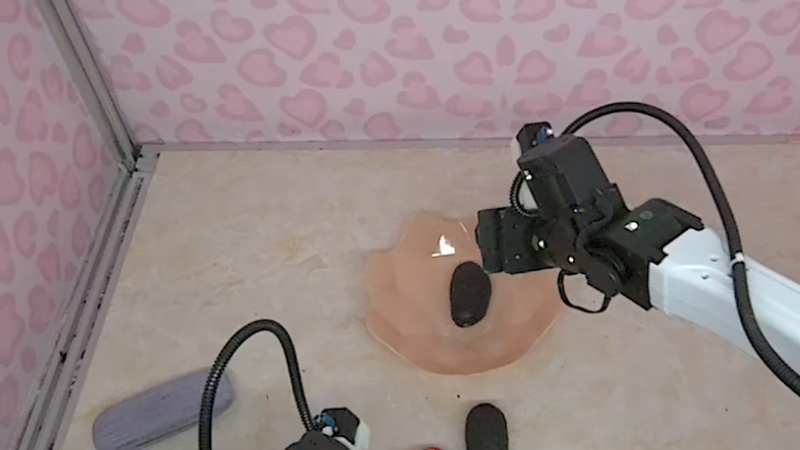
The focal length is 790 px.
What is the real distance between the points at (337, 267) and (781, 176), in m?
0.675
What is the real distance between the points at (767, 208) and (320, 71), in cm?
68.4
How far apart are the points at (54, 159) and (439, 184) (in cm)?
53.6
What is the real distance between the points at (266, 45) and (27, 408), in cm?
57.3
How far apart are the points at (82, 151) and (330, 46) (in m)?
0.398
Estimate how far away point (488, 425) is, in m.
0.908
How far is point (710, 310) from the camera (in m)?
0.590
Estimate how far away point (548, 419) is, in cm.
94.9
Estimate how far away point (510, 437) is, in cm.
92.0
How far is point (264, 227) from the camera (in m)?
1.141
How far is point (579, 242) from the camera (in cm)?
69.3
